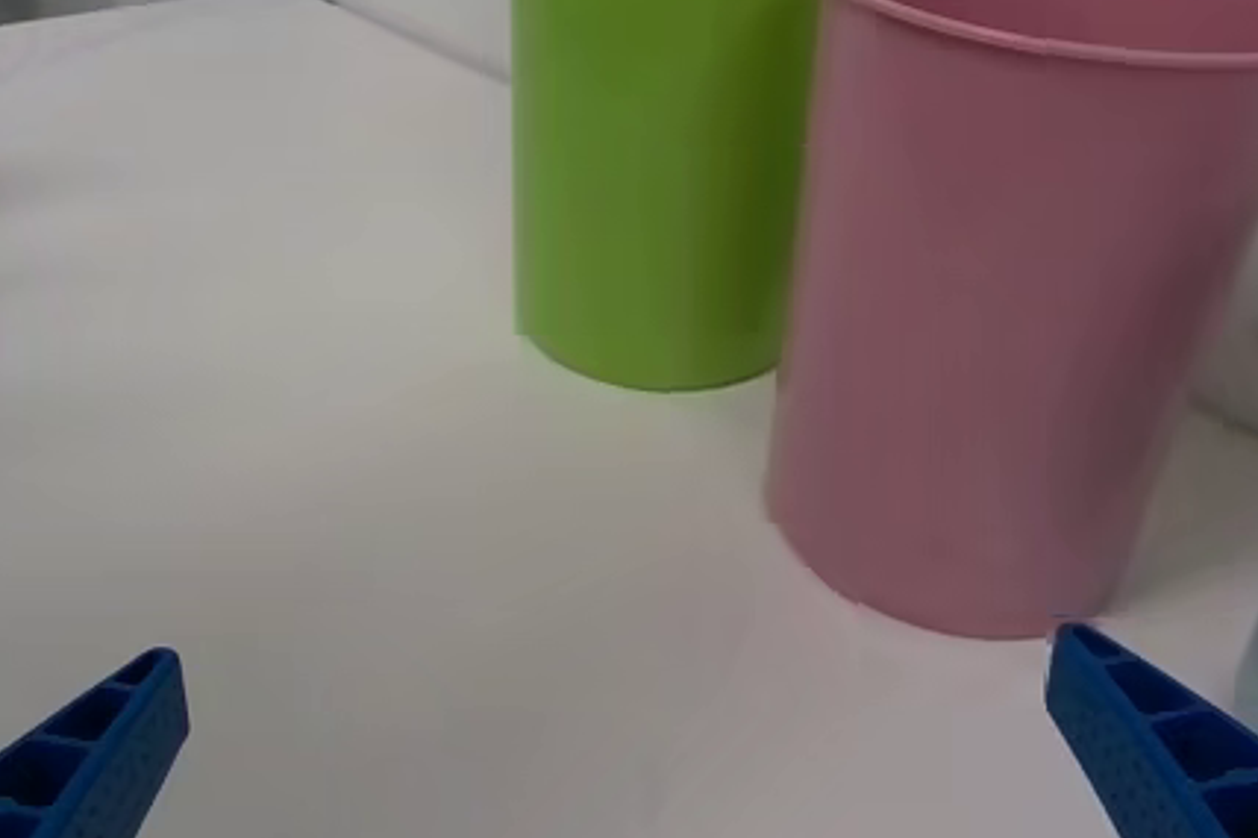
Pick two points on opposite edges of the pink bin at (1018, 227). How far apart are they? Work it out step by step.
Physical size ≈ 13.4 cm
Edge pixels: (799, 263), (1217, 305)
Size in the image = √((1217 - 799)² + (305 - 263)²) = 420 px
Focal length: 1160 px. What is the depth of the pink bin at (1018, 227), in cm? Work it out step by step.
Depth = focal length · physical size / size in the image = 1160 · 13.4 / 420 = 37.0 cm
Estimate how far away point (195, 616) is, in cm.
41.4
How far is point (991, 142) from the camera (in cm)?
32.9
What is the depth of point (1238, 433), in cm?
55.0
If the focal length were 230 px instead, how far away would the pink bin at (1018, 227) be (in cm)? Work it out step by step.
Depth = focal length · physical size / size in the image = 230 · 13.4 / 420 = 7.3 cm
